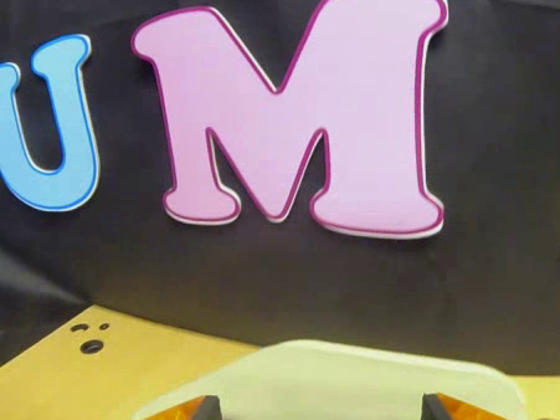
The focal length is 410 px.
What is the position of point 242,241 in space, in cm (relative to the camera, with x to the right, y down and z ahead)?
(-4.9, 4.6, 51.5)

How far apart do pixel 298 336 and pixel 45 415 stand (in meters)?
0.478

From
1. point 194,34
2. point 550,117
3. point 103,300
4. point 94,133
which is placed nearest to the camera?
point 550,117

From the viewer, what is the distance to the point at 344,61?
1.153 feet

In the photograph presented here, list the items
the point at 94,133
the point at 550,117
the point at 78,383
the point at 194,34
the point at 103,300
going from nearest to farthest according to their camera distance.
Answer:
the point at 550,117, the point at 194,34, the point at 94,133, the point at 78,383, the point at 103,300

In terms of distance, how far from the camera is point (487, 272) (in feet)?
1.334

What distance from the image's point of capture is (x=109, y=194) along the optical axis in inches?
22.05

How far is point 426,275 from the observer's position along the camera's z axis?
43.9cm

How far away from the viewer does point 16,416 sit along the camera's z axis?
48.8 centimetres

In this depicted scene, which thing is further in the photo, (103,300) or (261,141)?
(103,300)

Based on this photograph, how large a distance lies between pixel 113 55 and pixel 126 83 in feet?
0.161

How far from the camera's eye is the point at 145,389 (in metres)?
0.588

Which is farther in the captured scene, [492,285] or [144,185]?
[144,185]

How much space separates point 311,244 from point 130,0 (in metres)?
0.415

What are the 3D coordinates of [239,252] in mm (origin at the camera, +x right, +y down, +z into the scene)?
(-55, 64, 531)

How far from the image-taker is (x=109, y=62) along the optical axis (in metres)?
0.450

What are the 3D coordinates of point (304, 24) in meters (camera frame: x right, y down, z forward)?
(0.020, -0.206, 0.351)

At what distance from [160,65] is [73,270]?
1.768 ft

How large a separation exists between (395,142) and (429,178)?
0.054 m

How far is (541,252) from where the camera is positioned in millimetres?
367

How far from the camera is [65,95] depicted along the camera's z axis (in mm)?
490

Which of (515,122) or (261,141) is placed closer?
(515,122)

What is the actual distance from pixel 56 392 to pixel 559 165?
33.09 inches
